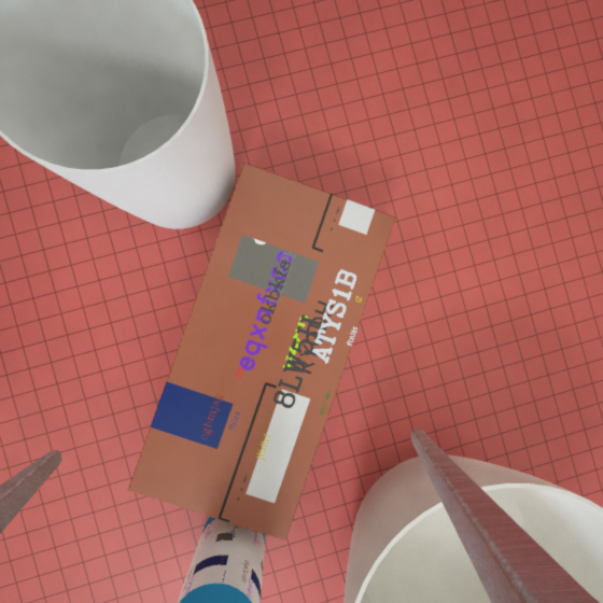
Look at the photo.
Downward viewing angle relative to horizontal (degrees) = 87
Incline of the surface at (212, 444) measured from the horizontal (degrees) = 0
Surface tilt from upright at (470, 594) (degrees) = 90
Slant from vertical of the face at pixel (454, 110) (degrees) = 90
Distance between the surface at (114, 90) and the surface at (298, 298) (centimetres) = 18
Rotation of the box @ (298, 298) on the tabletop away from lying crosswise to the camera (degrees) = 71
